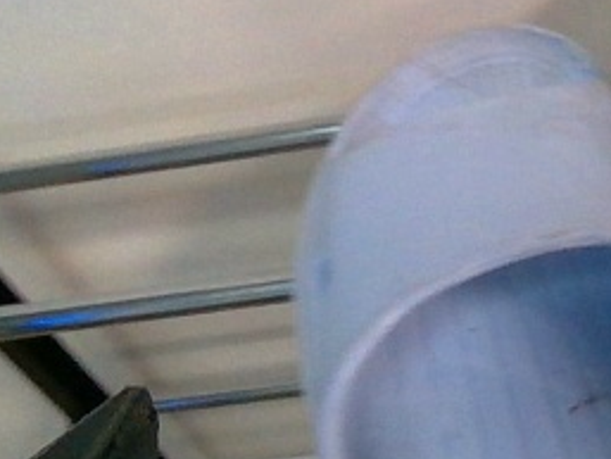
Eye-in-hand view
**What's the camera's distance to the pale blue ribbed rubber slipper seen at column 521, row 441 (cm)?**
Roughly 21.5 cm from the viewpoint.

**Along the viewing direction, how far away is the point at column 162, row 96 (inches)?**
Roughly 14.2 in from the viewpoint.

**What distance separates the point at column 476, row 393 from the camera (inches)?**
Close to 8.9 in.

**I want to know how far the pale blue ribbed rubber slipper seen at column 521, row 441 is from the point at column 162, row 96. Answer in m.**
About 0.202 m apart.

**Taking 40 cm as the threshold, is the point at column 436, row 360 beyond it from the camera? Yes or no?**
no

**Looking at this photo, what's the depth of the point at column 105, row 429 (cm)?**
9.4 cm or so.

